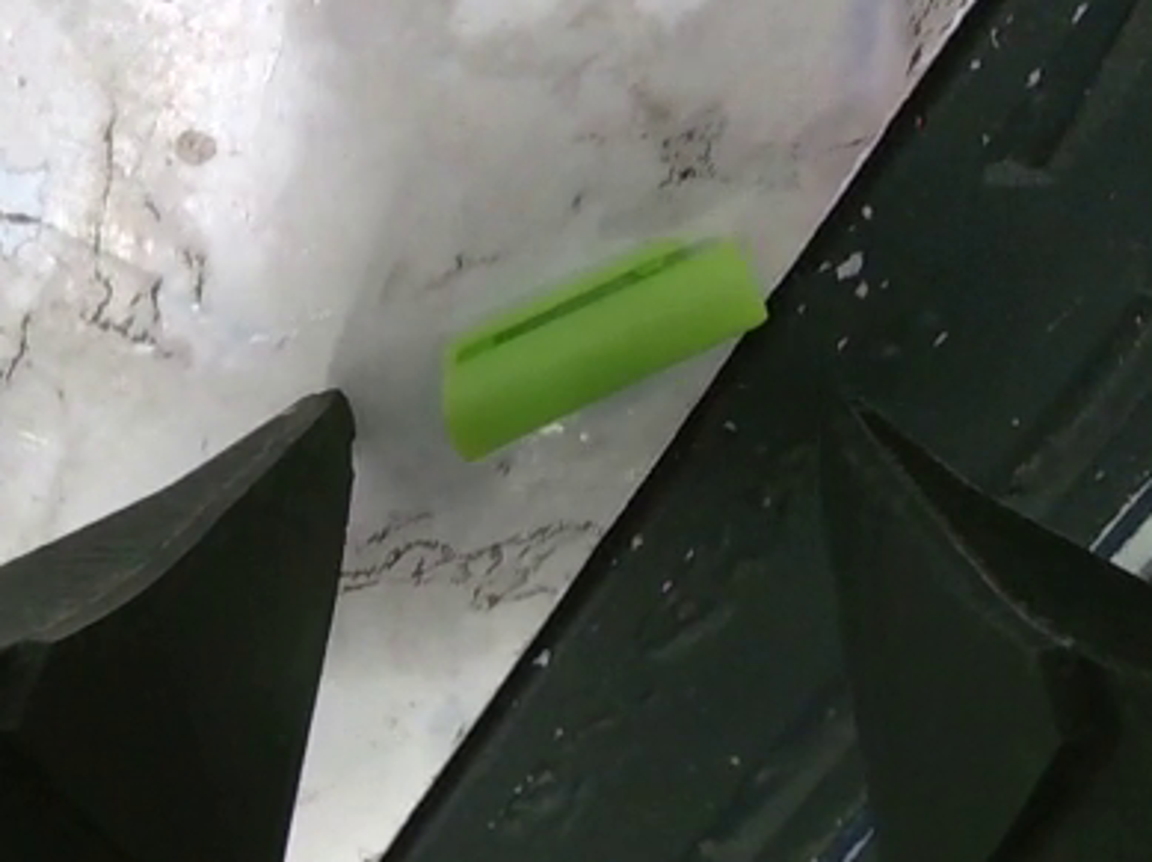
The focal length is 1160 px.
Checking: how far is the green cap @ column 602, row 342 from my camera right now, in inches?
about 5.6 in

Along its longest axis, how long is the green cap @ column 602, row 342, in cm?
about 4.2 cm

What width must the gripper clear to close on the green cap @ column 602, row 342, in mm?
about 14 mm

